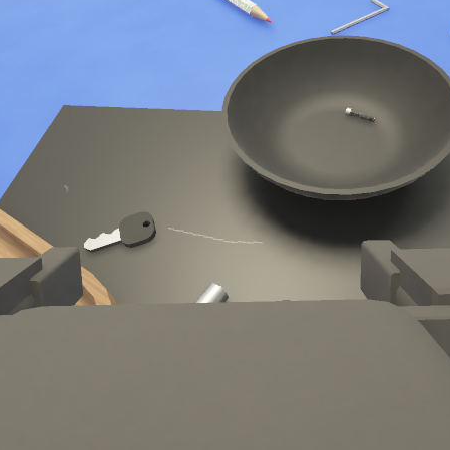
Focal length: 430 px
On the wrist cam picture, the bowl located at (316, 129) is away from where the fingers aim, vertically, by 4 centimetres up.
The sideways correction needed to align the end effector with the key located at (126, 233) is 5 centimetres to the left.
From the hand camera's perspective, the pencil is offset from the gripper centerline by 15 centimetres up.
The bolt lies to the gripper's right.
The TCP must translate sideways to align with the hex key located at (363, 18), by 10 centimetres to the right.
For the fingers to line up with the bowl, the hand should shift 5 centimetres to the right.
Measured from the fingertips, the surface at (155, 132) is 15 centimetres away.
